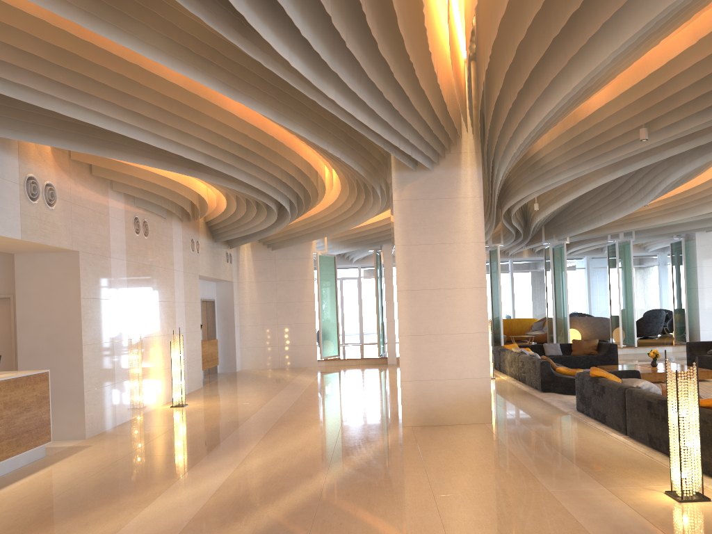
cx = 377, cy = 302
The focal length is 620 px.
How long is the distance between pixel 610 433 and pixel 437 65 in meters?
4.73

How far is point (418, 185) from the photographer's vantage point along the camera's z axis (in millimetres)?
8525

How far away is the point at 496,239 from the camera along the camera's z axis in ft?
66.0

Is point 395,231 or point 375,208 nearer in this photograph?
point 395,231

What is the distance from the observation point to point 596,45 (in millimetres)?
4905

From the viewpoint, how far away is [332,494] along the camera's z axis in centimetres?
548

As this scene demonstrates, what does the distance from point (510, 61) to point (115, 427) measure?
7.64 m

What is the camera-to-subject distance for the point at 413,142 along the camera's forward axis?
7.34 m

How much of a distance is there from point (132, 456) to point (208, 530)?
3094mm

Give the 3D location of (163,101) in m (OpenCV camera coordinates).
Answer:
(-2.17, -2.04, 6.24)

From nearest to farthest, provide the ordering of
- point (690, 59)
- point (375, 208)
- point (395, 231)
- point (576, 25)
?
point (576, 25)
point (690, 59)
point (395, 231)
point (375, 208)

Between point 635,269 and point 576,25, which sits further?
point 635,269

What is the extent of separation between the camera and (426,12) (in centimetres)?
520

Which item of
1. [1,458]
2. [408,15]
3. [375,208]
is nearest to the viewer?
[408,15]

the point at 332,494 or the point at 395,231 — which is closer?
the point at 332,494

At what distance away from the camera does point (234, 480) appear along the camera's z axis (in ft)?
19.9

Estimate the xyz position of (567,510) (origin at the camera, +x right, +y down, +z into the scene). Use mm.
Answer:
(1491, 1624, 4829)

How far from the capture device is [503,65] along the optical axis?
576 cm

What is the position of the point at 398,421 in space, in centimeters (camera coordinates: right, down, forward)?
(31, 172, 895)

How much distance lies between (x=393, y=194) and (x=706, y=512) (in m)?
5.44

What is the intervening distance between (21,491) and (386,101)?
17.4 ft

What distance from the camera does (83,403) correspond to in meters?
8.50

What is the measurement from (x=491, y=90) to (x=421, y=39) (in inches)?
41.1
